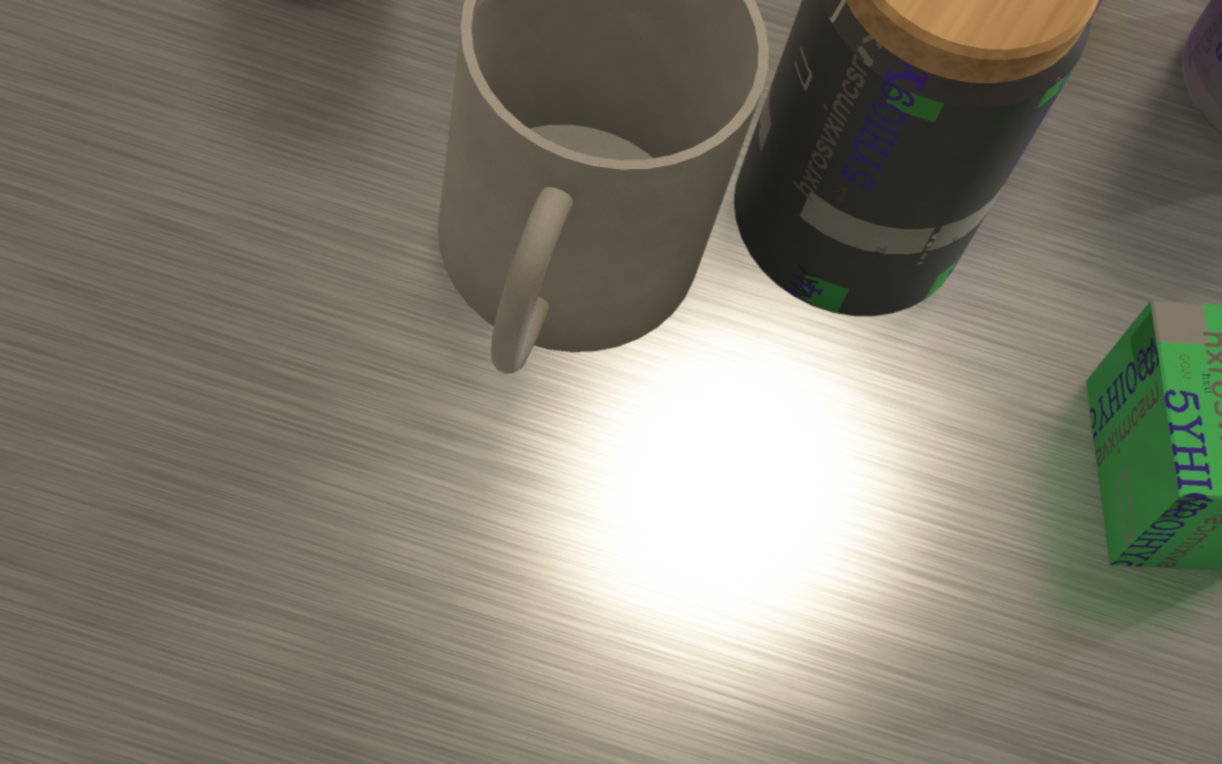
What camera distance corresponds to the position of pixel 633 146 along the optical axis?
2.207 feet

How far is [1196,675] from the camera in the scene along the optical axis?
61.8cm

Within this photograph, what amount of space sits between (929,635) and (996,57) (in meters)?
0.187

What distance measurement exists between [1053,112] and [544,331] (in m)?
0.216

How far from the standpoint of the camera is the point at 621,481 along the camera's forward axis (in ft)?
2.035

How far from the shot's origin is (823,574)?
61.6 cm

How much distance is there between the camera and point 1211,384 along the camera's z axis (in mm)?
598

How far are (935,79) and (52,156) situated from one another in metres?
0.294

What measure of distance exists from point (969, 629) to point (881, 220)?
132mm

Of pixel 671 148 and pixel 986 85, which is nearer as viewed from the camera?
pixel 986 85

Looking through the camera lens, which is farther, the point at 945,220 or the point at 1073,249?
the point at 1073,249

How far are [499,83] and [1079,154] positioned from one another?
21.8 cm

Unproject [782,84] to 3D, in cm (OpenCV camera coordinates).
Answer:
(5.3, -9.1, 59.7)

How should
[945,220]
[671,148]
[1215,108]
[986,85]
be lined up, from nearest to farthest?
[986,85]
[945,220]
[671,148]
[1215,108]

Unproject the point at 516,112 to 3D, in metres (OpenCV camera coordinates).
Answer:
(-0.032, -0.091, 0.656)

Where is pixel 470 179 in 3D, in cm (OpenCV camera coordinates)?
(-4.2, -6.1, 58.3)

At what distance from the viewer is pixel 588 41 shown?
63.0 centimetres

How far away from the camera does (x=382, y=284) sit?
0.640 meters

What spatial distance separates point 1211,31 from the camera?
0.698m

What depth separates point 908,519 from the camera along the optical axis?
2.062 ft

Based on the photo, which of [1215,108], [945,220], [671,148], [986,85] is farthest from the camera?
[1215,108]

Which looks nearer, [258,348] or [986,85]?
[986,85]

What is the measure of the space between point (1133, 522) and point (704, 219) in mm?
167
